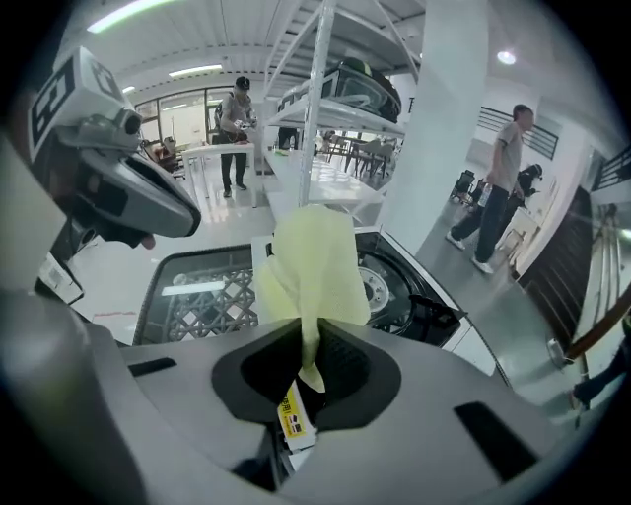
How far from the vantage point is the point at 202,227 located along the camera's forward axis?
1420mm

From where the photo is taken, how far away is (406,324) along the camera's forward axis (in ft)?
0.480

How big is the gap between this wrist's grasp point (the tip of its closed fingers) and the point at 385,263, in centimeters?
16.9

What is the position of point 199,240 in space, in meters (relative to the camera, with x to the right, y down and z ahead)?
(-1.129, -0.068, 1.273)

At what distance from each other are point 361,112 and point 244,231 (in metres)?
1.394

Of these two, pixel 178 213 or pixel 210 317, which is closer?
pixel 178 213

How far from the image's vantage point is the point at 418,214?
0.630m

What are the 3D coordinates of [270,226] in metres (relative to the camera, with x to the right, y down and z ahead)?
(-0.453, -0.222, 1.552)

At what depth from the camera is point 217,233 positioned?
1.384 metres

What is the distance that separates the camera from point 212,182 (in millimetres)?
2373

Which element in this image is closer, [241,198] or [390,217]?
[390,217]

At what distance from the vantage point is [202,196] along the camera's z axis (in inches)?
76.76

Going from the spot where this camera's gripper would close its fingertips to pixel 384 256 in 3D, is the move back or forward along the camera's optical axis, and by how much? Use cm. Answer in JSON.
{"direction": "forward", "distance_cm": 12.3}

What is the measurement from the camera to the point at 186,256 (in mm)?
277

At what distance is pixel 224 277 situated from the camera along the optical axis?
0.273 metres

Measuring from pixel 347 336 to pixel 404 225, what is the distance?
0.778 meters

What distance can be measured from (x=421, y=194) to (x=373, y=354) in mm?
751

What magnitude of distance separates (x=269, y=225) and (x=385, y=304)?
1.541 m

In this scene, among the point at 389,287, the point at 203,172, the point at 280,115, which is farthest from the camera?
the point at 203,172

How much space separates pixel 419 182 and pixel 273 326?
0.756 meters

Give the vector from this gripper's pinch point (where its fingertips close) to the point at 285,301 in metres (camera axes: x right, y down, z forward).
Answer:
(-0.016, -0.007, 0.015)

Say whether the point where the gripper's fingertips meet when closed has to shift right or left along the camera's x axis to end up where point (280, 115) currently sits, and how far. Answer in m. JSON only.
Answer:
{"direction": "left", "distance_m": 0.195}

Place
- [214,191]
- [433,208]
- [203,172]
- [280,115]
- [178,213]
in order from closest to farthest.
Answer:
[178,213] → [433,208] → [280,115] → [203,172] → [214,191]

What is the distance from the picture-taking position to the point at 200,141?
3.103 m

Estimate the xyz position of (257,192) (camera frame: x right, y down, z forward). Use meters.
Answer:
(-0.852, -0.840, 2.151)

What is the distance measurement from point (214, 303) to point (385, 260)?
30.4cm

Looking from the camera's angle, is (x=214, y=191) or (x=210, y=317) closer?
(x=210, y=317)
